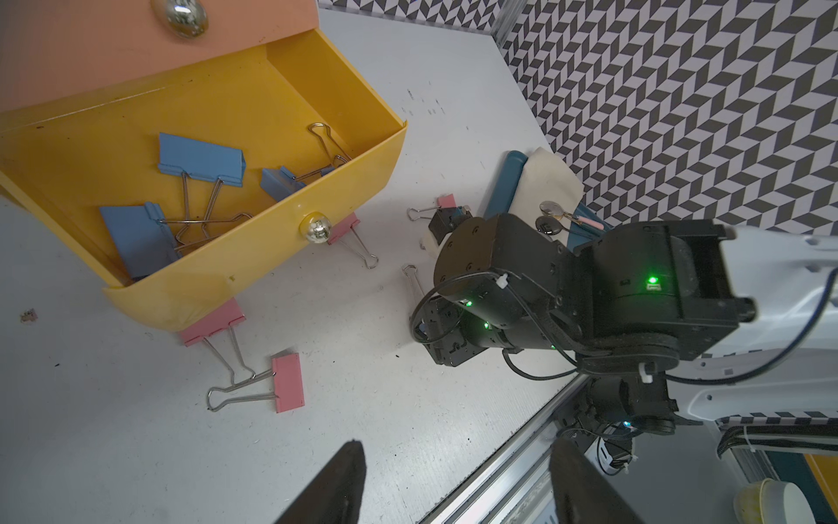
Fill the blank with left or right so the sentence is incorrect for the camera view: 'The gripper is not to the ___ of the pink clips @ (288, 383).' right
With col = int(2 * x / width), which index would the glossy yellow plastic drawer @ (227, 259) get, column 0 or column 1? column 0
